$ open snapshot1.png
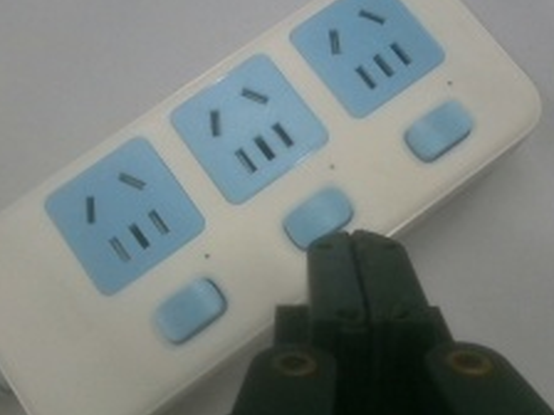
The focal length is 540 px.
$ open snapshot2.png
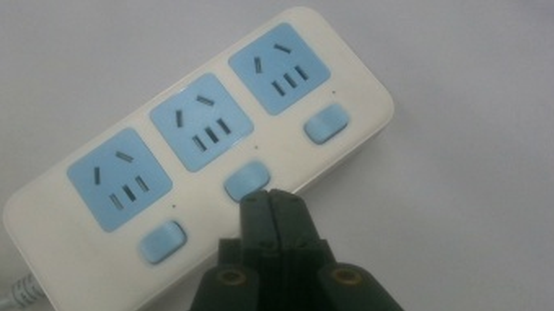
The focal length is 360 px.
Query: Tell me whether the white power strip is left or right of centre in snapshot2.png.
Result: left
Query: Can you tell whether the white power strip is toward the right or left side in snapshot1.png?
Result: left
